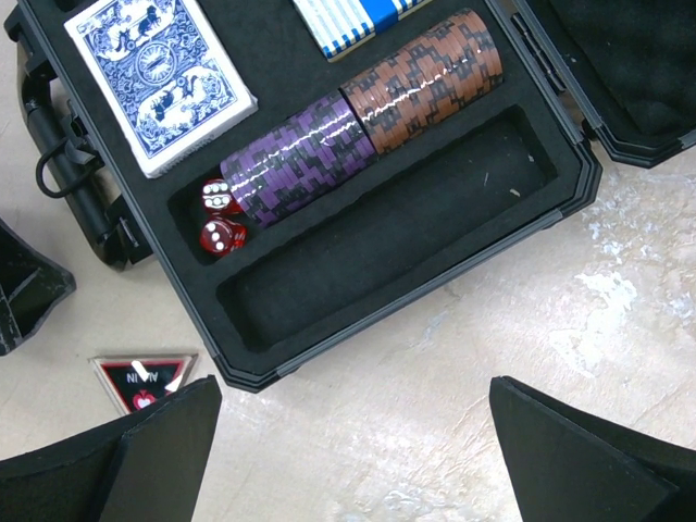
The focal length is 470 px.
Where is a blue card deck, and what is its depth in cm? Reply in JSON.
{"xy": [159, 82], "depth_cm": 23.4}
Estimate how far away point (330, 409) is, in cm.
28.6
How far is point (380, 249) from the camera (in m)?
0.249
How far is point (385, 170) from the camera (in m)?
0.225
